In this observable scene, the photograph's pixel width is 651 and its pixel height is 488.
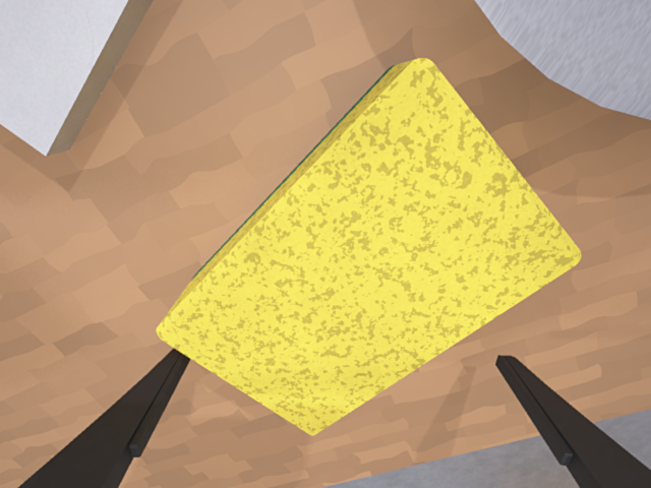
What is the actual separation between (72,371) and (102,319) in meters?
0.035

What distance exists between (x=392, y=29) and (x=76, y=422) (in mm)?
205

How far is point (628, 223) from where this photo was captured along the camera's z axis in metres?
0.106

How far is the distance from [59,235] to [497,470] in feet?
6.769

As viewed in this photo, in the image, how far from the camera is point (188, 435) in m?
0.158

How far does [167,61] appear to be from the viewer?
0.292ft

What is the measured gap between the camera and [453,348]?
0.429ft

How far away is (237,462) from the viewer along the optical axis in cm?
16.6

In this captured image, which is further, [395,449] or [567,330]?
[395,449]

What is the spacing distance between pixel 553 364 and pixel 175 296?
5.92 inches

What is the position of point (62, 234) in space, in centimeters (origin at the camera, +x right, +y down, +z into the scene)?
(-8.9, -0.3, 11.3)

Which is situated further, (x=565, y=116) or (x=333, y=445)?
(x=333, y=445)

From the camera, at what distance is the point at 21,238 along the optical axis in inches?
4.47

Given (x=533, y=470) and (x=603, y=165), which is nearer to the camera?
(x=603, y=165)

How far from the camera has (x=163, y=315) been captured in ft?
0.416

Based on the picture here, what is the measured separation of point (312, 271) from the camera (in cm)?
8.0

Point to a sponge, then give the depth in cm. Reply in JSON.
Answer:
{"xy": [370, 256], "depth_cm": 7.8}

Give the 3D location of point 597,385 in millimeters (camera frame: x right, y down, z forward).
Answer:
(113, 59, 138)
